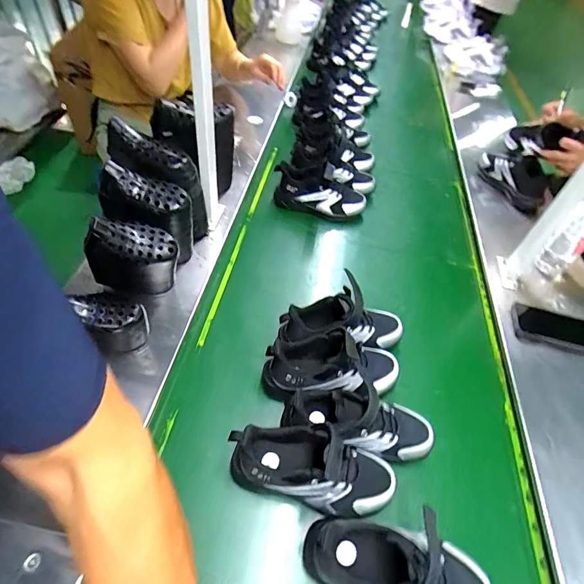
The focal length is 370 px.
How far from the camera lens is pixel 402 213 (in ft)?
3.046

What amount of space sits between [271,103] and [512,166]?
2.177ft

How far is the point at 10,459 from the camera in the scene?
0.732ft

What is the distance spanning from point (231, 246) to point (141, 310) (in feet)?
1.022

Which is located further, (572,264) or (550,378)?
(572,264)

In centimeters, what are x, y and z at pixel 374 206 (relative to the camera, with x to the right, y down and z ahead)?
(21.0, -22.0, 96.0)

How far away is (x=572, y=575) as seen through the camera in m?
0.477

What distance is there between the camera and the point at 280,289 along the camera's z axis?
0.787 metres

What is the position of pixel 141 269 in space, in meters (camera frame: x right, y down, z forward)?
(-0.237, -0.036, 0.588)

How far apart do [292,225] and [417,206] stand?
1.058 ft

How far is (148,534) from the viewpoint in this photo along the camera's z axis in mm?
245

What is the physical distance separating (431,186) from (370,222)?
24.9 cm

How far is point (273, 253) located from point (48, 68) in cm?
216.0

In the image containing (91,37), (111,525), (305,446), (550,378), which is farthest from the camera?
(91,37)

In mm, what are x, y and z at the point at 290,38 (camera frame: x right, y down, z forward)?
(-7, -1109, 1639)

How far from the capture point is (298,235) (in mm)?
911

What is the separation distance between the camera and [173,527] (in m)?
0.262

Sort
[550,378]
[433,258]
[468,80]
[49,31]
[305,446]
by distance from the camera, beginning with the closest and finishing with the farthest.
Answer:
[305,446] < [550,378] < [433,258] < [468,80] < [49,31]

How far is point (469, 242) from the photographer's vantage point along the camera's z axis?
0.889 m

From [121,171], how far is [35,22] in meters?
2.238

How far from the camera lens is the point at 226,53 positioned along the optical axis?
1158 millimetres

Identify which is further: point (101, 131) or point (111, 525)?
point (101, 131)

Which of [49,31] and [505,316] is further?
[49,31]
